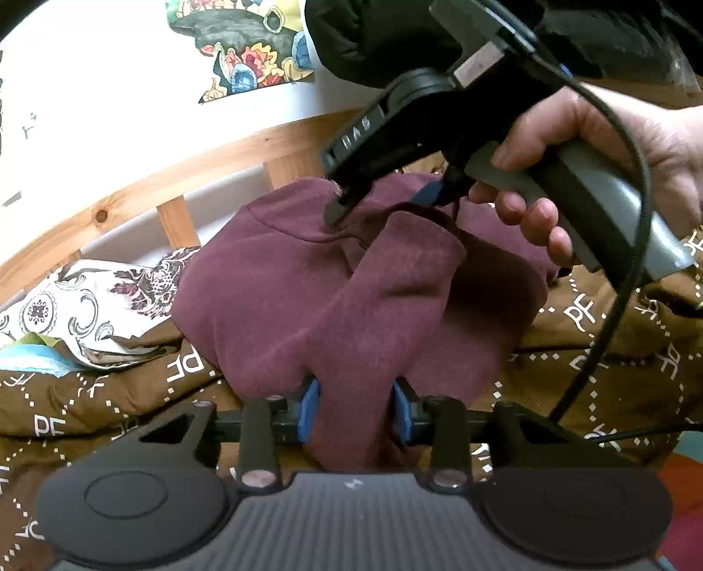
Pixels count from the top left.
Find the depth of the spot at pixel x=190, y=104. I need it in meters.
From where the picture was taken, the spot at pixel x=190, y=104 is about 0.450 m away.

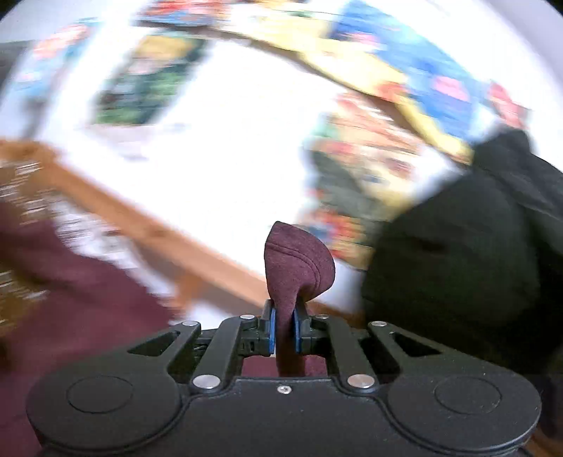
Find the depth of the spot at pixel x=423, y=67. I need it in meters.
From where the picture was taken, the spot at pixel x=423, y=67 is about 0.532 m away.

